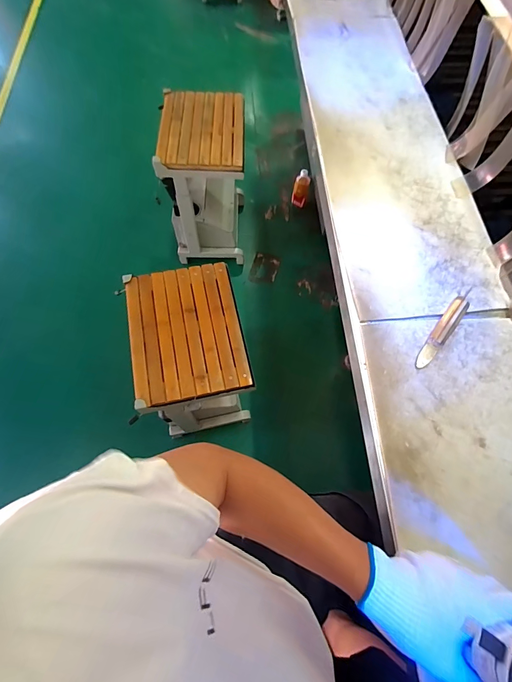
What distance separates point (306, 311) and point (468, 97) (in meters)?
0.850

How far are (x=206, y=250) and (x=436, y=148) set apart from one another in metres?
0.958

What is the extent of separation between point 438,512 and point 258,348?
34.74 inches

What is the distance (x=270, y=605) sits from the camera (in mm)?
414

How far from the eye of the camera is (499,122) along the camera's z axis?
0.652 metres

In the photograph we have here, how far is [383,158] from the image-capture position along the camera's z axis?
30.09 inches

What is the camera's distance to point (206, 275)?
0.943 m

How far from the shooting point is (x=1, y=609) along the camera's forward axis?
0.487 feet

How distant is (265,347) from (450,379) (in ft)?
2.619

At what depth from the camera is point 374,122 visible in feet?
2.681

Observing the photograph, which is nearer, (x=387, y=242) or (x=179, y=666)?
(x=179, y=666)

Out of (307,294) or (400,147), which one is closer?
(400,147)

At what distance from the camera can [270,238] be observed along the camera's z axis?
1635mm

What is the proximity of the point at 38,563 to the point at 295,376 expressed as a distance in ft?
3.762

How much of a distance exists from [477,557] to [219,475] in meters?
0.388

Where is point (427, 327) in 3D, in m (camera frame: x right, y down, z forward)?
(0.306, -0.024, 0.599)

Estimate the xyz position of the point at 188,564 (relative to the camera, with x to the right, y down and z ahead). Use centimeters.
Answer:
(-5.7, 18.8, 28.3)

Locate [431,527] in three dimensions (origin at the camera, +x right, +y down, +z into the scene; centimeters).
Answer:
(25.0, 26.5, 47.7)

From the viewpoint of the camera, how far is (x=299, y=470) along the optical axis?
121.2cm

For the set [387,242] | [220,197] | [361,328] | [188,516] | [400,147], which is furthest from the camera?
[220,197]

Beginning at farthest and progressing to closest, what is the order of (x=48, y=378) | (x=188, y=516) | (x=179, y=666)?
(x=48, y=378)
(x=188, y=516)
(x=179, y=666)

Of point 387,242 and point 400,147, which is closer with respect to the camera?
point 387,242

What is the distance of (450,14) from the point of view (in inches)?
30.71
